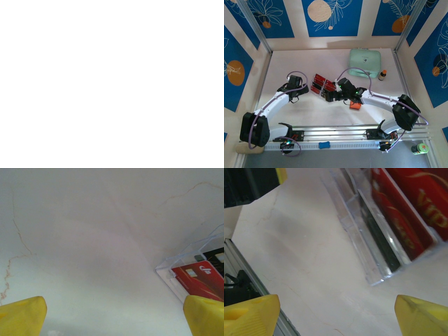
sideways offset the red card seen at (201,276) vs gripper
right by 4 inches
how far ahead of the gripper tips is the red card seen at (201,276) along its axis
2 inches
